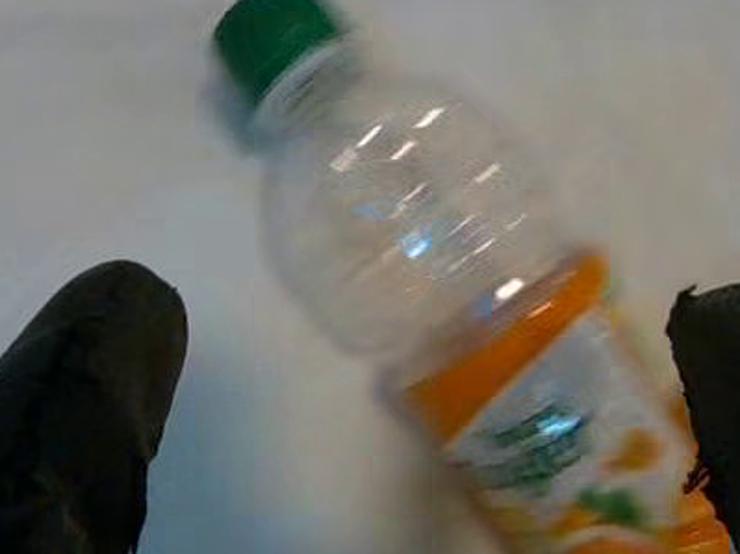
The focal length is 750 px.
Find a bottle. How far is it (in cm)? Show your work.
Pixel: (416, 238)
Endpoints: (417, 422), (608, 275)
Apparent span = √((608 - 417)² + (422 - 275)²) = 241 px
True span ≈ 5.7 cm
Depth = focal length × true span / apparent span = 750 × 5.7 / 241 = 17.7 cm
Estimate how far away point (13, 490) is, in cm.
6.2
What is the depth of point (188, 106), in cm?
18.1
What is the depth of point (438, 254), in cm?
18.9
